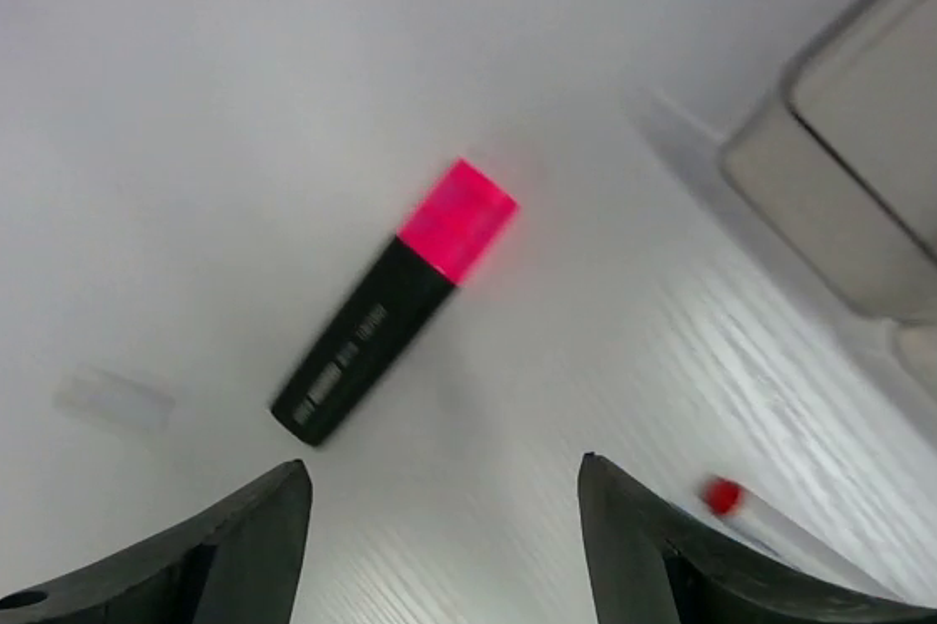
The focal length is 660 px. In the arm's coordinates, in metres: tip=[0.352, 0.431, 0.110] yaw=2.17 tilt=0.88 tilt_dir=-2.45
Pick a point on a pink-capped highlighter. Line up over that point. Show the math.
Pink-capped highlighter: at (380, 306)
Going straight down, the gripper lands at: (475, 443)
Error right in the image: about -0.028 m
Error up in the image: about 0.044 m
Image right, in the arm's axes = (cos(yaw), sin(yaw)) = (cos(2.17), sin(2.17)) = (-0.564, 0.826)
Image up, in the arm's axes = (-sin(yaw), cos(yaw)) = (-0.826, -0.564)
Move = error right * image right + error up * image up = -0.028 * (-0.564, 0.826) + 0.044 * (-0.826, -0.564) = (-0.021, -0.048) m
Goal = tip + move = (0.352, 0.431) + (-0.021, -0.048) = (0.331, 0.383) m
Distance to move = sqrt((-0.021)^2 + (-0.048)^2) = 0.052 m
Lined up already (within 0.02 m)? 0.052 >= 0.02, so no
